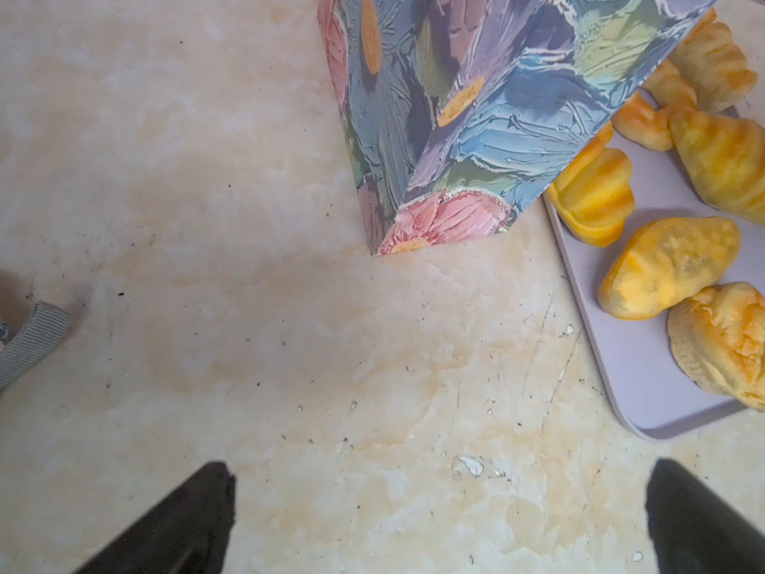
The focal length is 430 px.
the bag at (480, 35) sideways distance from gripper: 1.5 centimeters to the right.
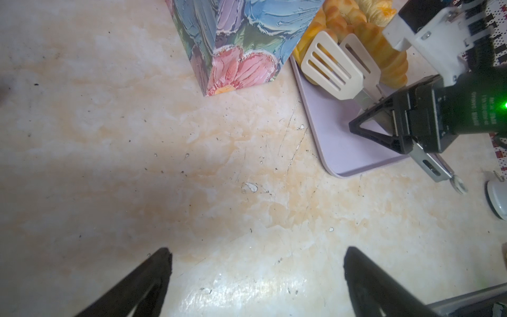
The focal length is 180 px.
the paper bag at (247, 41) sideways distance from gripper: 0.7 centimeters to the left.
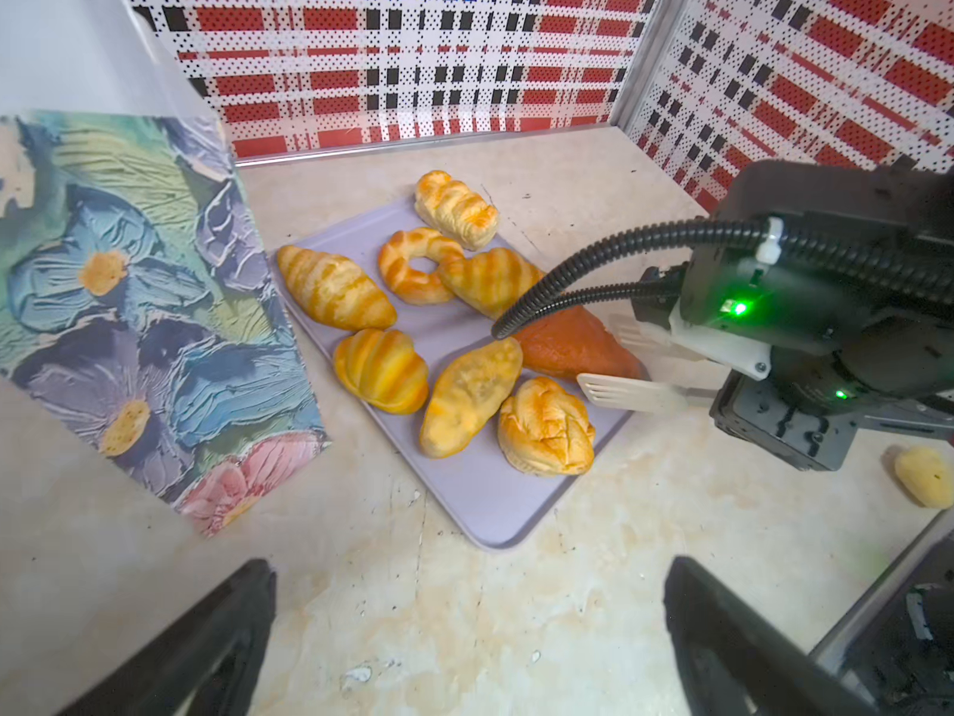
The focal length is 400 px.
the darker orange-brown loaf at (563, 354) sideways distance from gripper: 10.0 centimeters to the right.
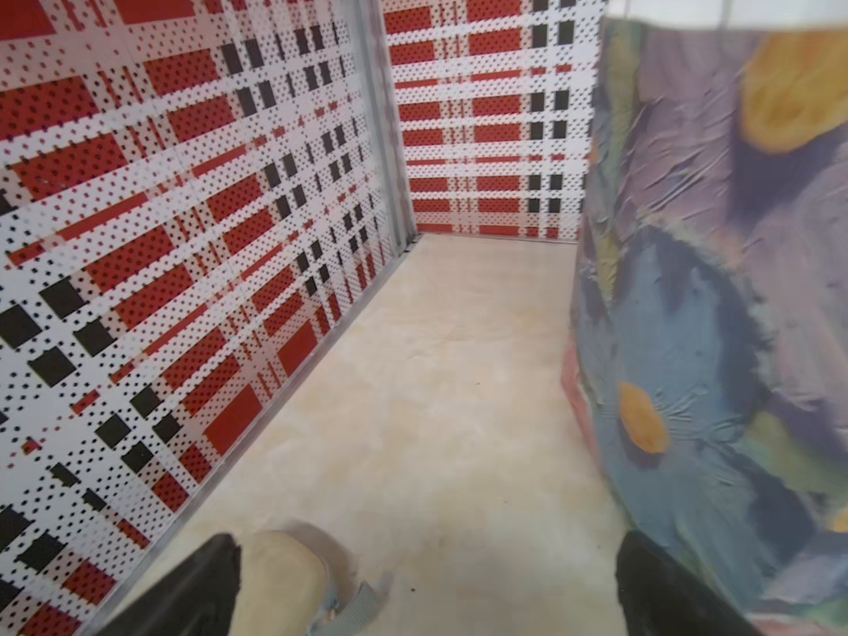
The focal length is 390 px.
the grey strap at (349, 618) sideways distance from gripper: 4.4 centimeters to the left.
